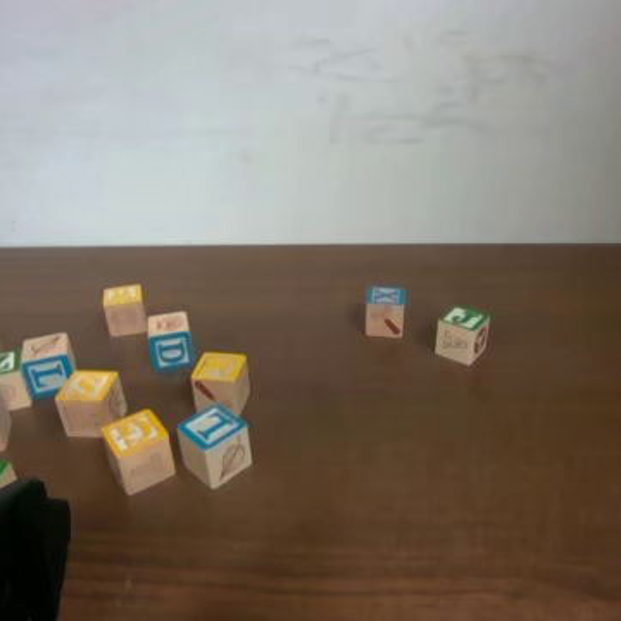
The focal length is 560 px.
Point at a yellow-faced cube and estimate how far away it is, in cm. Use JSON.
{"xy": [140, 447], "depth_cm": 31.1}
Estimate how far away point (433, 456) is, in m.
0.346
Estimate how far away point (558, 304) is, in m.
0.511
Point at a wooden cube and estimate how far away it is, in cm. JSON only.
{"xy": [216, 451], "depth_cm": 31.3}
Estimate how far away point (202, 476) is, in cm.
32.4
